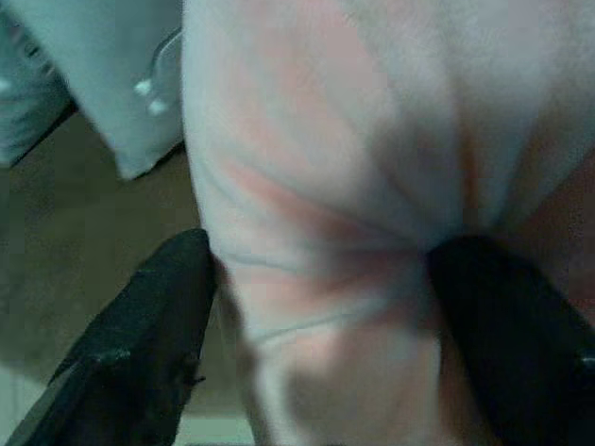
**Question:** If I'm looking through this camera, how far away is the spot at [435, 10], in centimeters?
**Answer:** around 6.2 cm

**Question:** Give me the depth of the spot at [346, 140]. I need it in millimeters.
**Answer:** around 75 mm

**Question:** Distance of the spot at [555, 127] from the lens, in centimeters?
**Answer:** around 6.7 cm

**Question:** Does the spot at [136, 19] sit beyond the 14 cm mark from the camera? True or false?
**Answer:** true

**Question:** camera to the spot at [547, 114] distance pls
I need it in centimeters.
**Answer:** around 6.6 cm

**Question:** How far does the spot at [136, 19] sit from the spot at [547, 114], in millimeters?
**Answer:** around 262 mm

